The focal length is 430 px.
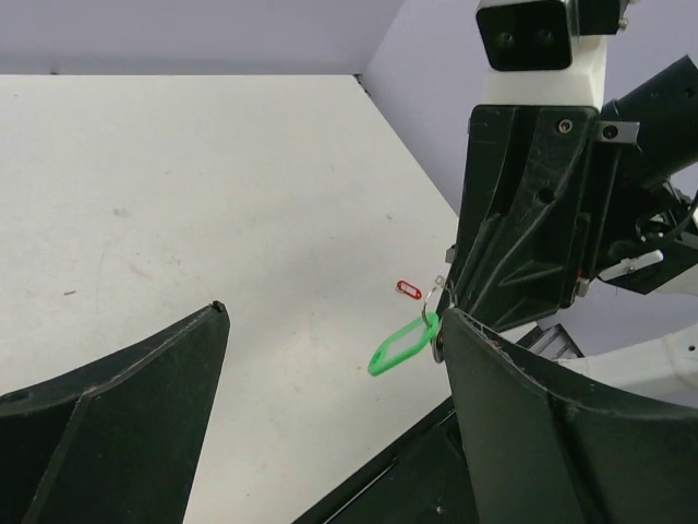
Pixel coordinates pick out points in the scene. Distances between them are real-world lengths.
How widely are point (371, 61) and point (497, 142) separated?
0.93 meters

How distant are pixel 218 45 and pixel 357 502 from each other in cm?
75.7

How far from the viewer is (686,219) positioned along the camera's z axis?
28.0 centimetres

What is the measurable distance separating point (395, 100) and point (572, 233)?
2.892 ft

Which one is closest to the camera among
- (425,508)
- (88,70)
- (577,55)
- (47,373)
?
(577,55)

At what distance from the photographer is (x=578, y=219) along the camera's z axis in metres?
0.21

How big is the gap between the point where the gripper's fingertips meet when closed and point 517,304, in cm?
10.9

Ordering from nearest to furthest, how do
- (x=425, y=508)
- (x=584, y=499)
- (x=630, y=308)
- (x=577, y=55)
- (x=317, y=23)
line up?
(x=584, y=499) → (x=577, y=55) → (x=425, y=508) → (x=630, y=308) → (x=317, y=23)

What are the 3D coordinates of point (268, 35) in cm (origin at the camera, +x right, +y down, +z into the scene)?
(-14.6, -43.4, 79.8)

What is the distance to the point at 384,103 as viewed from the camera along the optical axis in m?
1.03

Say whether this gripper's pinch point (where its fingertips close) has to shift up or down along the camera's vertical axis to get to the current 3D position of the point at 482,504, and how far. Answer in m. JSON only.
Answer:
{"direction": "down", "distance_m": 0.042}

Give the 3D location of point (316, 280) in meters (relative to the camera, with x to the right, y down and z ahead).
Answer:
(-0.045, 0.020, 0.655)

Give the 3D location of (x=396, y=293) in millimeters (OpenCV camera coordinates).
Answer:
(83, 44, 717)

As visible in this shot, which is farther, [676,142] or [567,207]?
[676,142]

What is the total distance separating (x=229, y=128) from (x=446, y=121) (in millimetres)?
462

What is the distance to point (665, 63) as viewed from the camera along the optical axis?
0.63 metres

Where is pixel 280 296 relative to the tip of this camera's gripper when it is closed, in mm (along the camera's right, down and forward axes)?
(-89, 25, 462)

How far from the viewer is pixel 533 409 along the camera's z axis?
0.07m

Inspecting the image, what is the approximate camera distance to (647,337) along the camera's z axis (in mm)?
752

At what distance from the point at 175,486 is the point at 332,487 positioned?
45.3 cm

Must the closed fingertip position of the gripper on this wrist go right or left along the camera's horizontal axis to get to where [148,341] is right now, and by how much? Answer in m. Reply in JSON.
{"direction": "left", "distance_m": 0.046}

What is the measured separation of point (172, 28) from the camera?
0.68m

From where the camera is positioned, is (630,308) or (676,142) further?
(630,308)

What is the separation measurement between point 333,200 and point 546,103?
1.863 feet

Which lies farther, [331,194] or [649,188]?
[331,194]

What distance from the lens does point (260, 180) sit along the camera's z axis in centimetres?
70.5

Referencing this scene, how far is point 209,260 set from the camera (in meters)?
0.59
